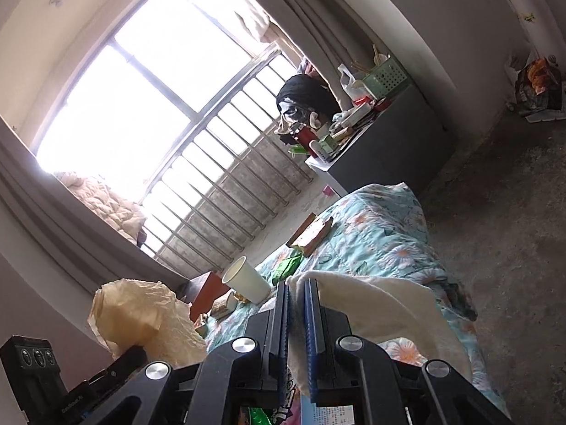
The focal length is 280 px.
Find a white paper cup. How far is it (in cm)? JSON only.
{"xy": [242, 278], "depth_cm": 54.1}
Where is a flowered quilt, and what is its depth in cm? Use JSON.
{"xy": [377, 236], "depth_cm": 43.3}
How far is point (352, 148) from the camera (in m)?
1.080
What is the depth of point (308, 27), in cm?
113.5
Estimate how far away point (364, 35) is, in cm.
115.3
